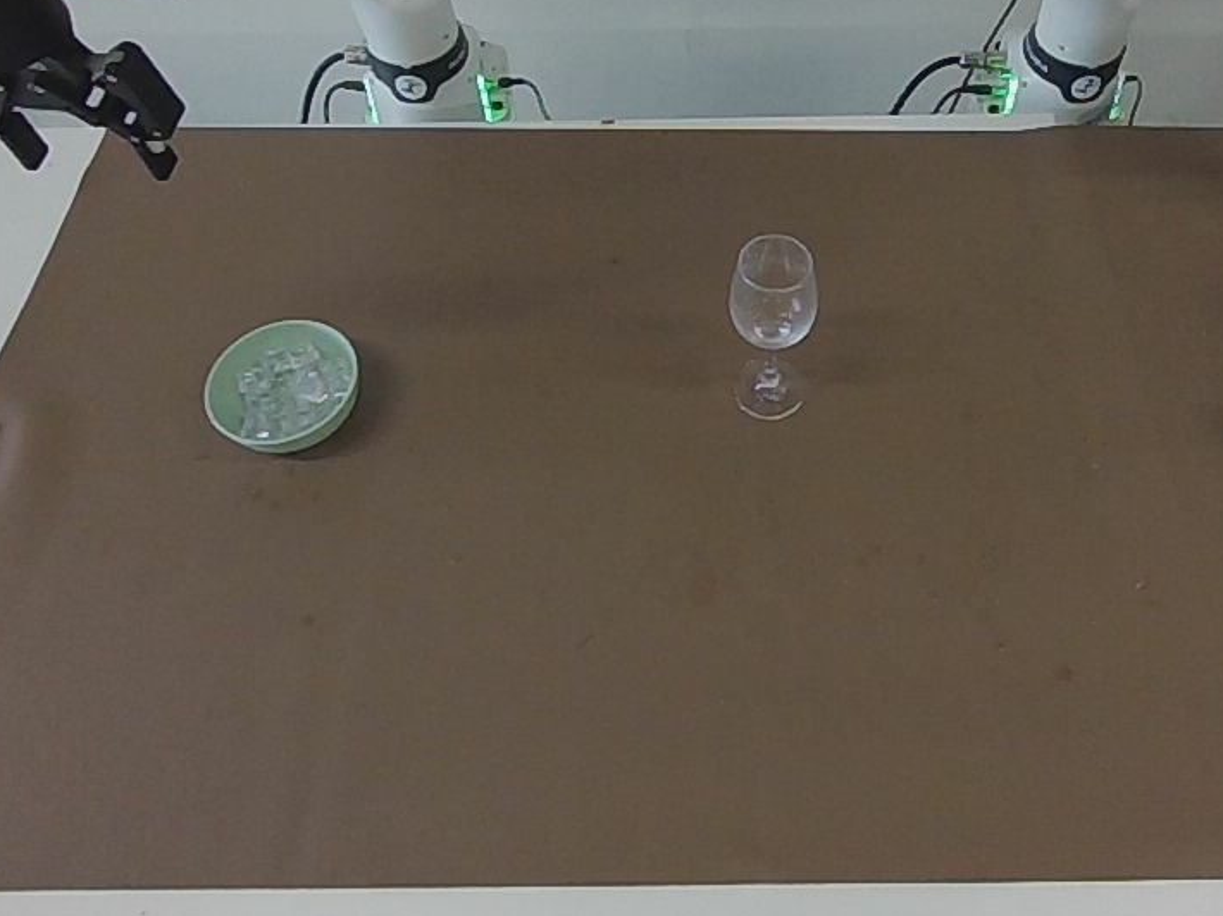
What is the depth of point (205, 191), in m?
1.18
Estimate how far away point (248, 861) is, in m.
0.79
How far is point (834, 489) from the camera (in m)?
0.98
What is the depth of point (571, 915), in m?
0.77
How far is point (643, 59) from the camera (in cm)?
194.1
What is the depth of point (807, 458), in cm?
99.4
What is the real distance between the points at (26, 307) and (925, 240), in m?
0.93
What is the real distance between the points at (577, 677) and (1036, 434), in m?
0.48
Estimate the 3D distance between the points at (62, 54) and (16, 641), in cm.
53.3
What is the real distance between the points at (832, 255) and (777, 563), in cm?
36.3
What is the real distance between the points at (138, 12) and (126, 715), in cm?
140.1
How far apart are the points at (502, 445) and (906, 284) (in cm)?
44.5
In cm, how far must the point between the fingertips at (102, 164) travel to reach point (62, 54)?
11.6
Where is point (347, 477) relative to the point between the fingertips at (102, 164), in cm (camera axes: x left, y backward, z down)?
-7.0, -25.2, 24.8
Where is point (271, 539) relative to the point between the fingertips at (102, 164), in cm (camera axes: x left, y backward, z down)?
-1.8, -21.4, 29.8
